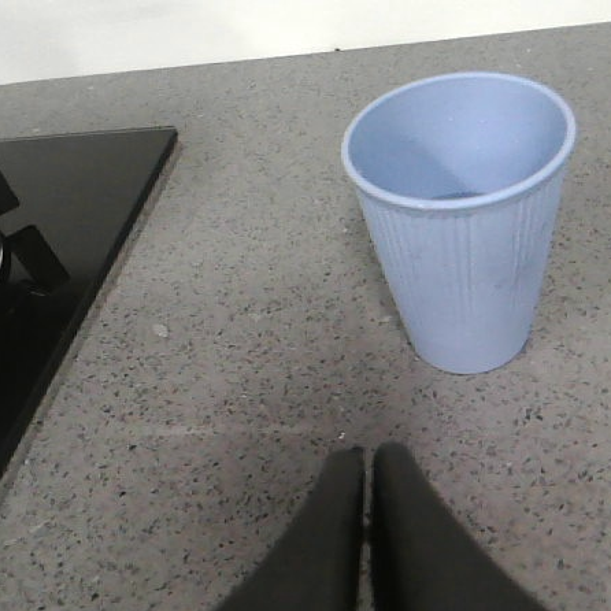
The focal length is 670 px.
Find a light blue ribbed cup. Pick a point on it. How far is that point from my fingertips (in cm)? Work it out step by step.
Where the fingertips would meet: pixel (376, 496), depth ≈ 11.7 cm
Light blue ribbed cup: pixel (454, 158), depth ≈ 28.1 cm
Ahead = object depth - fingertip depth = 28.1 - 11.7 = 16.4 cm
Right of the fingertips ≈ 3.4 cm
Down from the fingertips ≈ -9.7 cm
Total distance = sqrt(ahead^2 + right^2 + down^2) = sqrt(16.4^2 + 3.4^2 + (-9.7)^2) = 19.4 cm
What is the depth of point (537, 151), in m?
0.26
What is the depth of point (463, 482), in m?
0.26
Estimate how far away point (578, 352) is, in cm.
29.8
